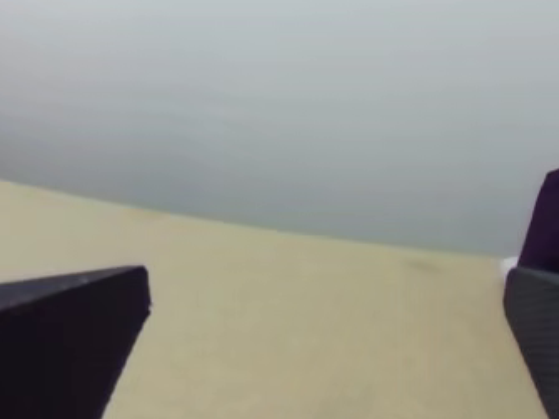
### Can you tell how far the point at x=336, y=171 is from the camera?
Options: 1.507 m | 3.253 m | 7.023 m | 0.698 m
0.698 m

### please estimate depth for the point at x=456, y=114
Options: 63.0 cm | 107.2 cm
63.0 cm

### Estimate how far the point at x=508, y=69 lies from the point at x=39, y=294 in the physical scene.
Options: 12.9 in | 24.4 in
24.4 in

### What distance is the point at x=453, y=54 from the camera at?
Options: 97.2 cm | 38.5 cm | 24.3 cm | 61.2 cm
61.2 cm

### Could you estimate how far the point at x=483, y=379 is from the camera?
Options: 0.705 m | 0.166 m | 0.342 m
0.342 m

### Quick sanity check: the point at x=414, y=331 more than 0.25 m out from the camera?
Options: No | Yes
Yes

